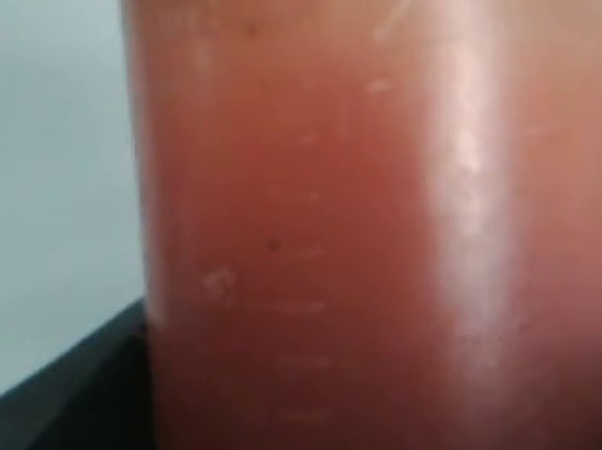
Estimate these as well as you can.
Question: Q: lateral offset of the bottle located at (389, 0) from the end effector's fingertips.
Answer: Left 0.2 centimetres.

Question: in gripper frame, up/down to the bottle located at (389, 0)?
Answer: Up 6.2 centimetres.

